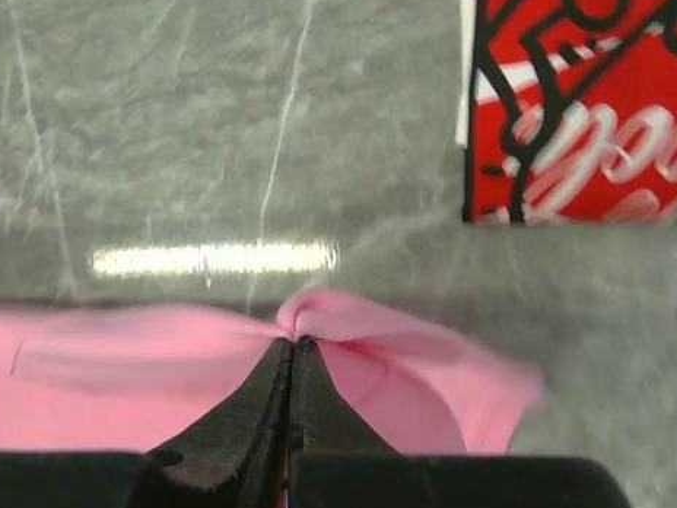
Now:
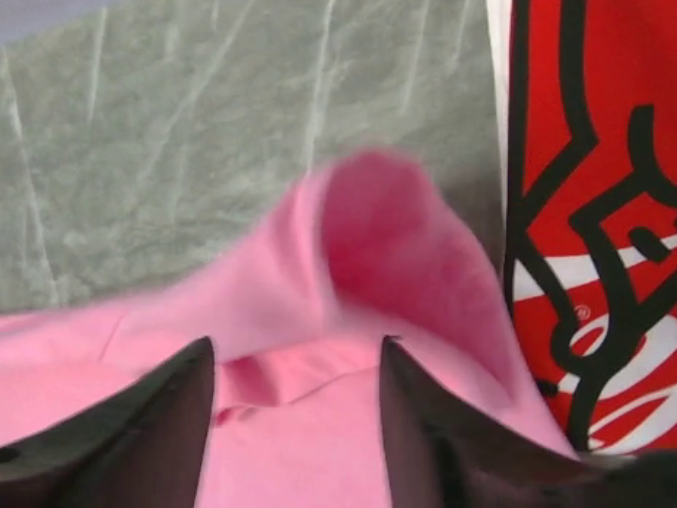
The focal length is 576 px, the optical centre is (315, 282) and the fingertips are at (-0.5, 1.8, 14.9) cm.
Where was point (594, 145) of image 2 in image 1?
out of view
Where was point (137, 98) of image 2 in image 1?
out of view
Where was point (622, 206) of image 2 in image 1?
[553, 27]
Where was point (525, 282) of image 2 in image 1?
[484, 86]
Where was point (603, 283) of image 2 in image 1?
[540, 82]
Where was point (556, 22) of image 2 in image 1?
out of view
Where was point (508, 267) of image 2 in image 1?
[473, 74]
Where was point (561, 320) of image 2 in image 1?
[507, 114]
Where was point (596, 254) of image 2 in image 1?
[535, 61]
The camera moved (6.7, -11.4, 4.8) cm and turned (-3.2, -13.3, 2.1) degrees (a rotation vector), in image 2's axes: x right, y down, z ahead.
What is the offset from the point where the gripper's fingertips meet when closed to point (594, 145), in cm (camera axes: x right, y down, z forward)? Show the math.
In image 1: out of view, so can't triangulate
Depth by eye ≈ 17.9 cm
Right of the camera = (x - centre x) * depth / focal length = (594 - 315) * 17.9 / 576 = 8.7 cm
Down from the camera = (y - centre y) * depth / focal length = (145 - 282) * 17.9 / 576 = -4.3 cm
Offset = (right, down, depth) - fingertips = (8.7, -4.3, 17.9) - (-0.5, 1.8, 14.9) = (9.2, -6.1, 3.0) cm
If I closed now, would that point be between the fingertips? no
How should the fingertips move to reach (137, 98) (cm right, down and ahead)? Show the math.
In image 1: out of view, so can't triangulate
Depth by eye ≈ 31.2 cm
Right of the camera = (x - centre x) * depth / focal length = (137 - 315) * 31.2 / 576 = -9.6 cm
Down from the camera = (y - centre y) * depth / focal length = (98 - 282) * 31.2 / 576 = -10.0 cm
Offset = (right, down, depth) - fingertips = (-9.6, -10.0, 31.2) - (-0.5, 1.8, 14.9) = (-9.1, -11.8, 16.3) cm
If I closed now, would that point be between the fingertips? no
